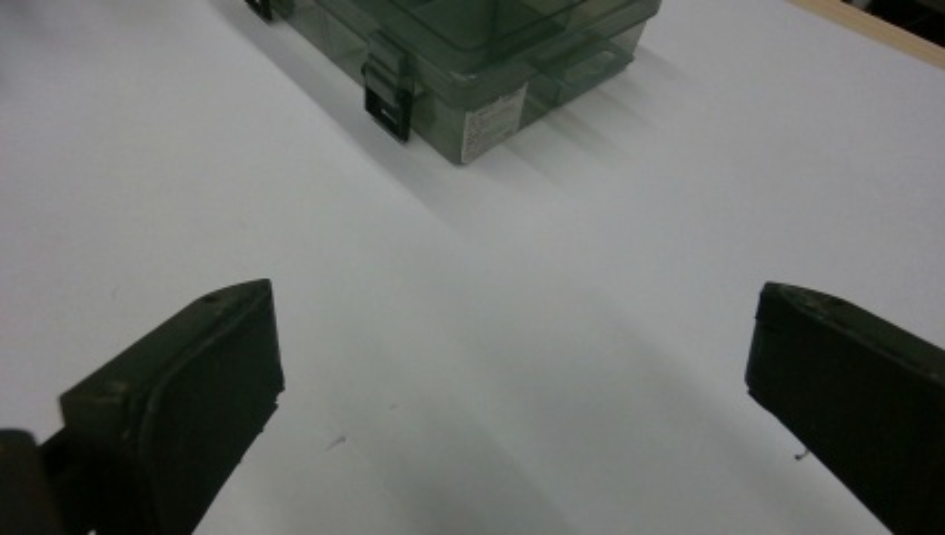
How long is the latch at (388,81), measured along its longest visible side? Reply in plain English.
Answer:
About 0.041 metres, I think.
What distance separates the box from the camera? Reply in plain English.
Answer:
About 0.175 metres from the camera.
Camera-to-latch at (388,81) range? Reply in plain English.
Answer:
0.193 metres from the camera.
